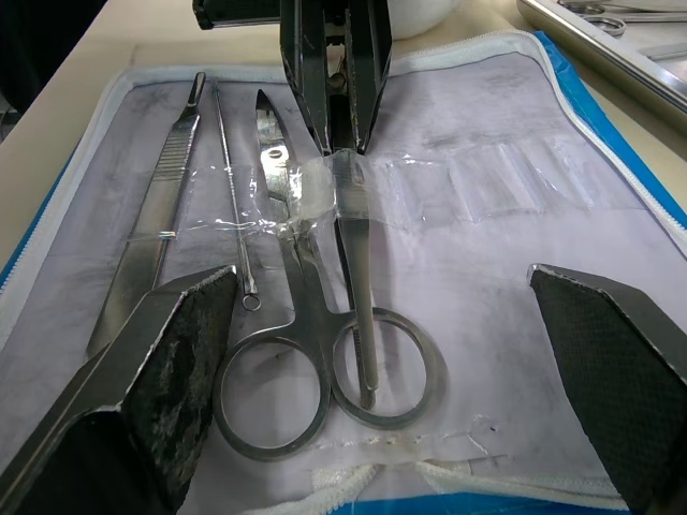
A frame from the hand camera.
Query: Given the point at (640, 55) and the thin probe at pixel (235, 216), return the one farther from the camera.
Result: Probably the point at (640, 55).
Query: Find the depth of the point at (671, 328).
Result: The depth is 65 millimeters.
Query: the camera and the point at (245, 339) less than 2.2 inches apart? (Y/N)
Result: N
